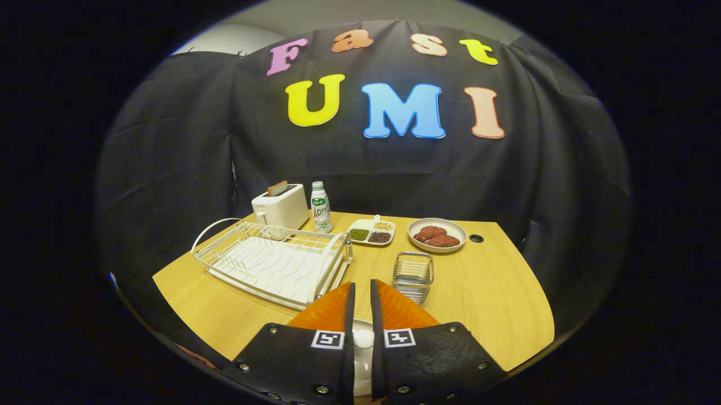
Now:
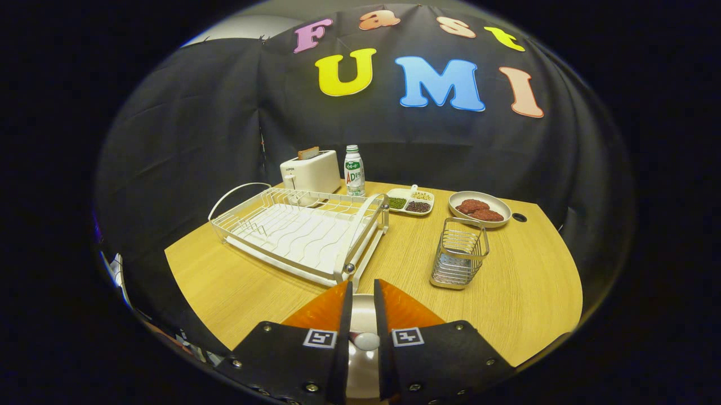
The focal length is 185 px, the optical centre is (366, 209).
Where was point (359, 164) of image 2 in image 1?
[325, 200]
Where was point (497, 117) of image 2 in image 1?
[457, 142]
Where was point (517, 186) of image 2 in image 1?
[476, 207]
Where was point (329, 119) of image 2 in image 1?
[297, 150]
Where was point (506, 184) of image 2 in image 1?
[464, 206]
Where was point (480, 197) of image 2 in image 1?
[438, 223]
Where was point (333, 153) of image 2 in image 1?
[301, 187]
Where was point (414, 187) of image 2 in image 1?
[377, 217]
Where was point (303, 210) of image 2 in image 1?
[276, 244]
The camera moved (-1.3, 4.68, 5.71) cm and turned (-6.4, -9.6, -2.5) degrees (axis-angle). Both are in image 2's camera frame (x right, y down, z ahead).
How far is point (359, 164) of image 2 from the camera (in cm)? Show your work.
Same point in image 1: (325, 200)
Lens distortion: too large to triangulate
Depth ~ 53.9 cm
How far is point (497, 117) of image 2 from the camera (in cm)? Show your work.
Same point in image 1: (457, 142)
Lens distortion: too large to triangulate
Depth ~ 49.8 cm
